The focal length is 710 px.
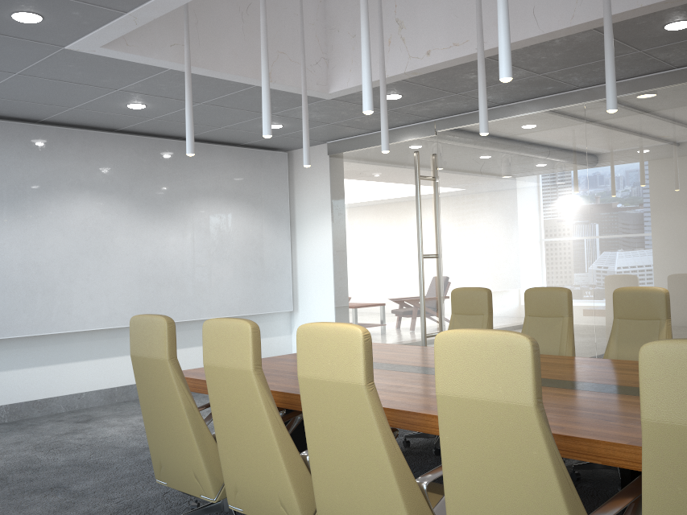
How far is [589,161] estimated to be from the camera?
7845 mm

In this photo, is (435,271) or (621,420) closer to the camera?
(621,420)

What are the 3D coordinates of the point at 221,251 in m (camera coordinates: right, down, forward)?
(-1.73, -0.09, 10.16)

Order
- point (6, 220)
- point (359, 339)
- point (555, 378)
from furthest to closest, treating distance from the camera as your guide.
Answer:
point (6, 220) → point (555, 378) → point (359, 339)

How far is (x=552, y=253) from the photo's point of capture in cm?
817

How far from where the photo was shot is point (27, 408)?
27.3ft

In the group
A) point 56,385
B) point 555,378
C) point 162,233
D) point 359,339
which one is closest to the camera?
point 359,339

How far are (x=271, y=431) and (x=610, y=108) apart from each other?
3.06 metres

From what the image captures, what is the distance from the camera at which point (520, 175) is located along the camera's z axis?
843 cm

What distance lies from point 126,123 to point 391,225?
3714 millimetres

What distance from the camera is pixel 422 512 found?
3.22m

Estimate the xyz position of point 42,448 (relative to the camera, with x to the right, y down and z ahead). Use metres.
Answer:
(-2.90, 1.84, 6.87)

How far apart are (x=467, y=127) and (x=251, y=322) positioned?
595 cm

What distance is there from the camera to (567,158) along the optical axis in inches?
316

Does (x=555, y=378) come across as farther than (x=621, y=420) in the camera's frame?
Yes

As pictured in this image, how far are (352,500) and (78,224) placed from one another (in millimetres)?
6379

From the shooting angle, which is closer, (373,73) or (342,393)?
(342,393)

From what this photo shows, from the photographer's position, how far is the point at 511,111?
8.47 meters

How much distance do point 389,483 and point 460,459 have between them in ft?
1.51

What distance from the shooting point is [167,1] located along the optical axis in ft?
15.7

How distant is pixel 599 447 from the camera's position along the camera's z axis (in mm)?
3029

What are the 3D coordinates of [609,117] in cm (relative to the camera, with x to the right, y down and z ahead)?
(285, -151, 768)

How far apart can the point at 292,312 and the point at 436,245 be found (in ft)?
9.90
